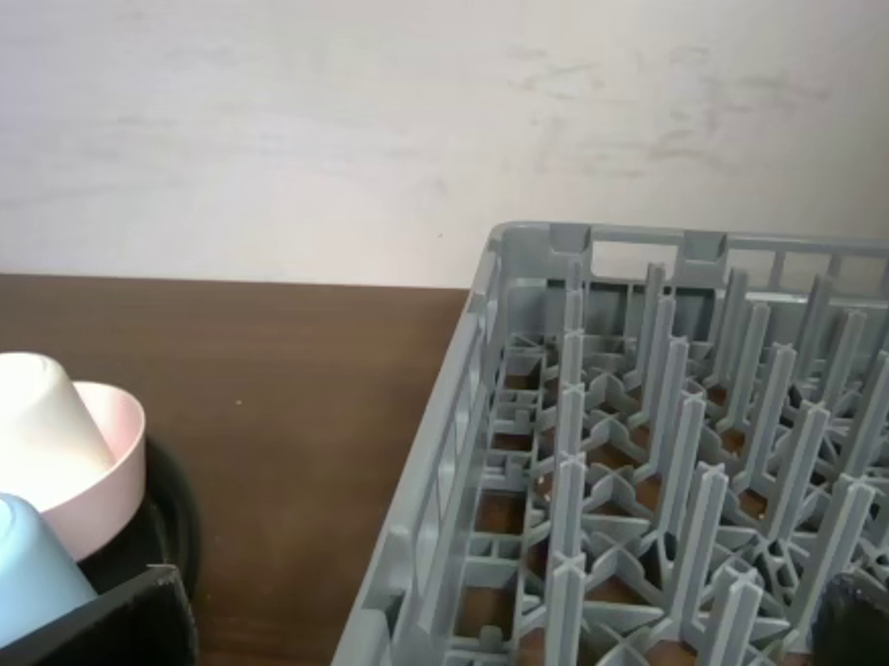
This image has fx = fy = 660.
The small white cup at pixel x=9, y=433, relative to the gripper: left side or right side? Left.
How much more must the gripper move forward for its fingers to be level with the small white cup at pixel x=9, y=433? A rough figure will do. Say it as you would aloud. Seventeen centimetres.
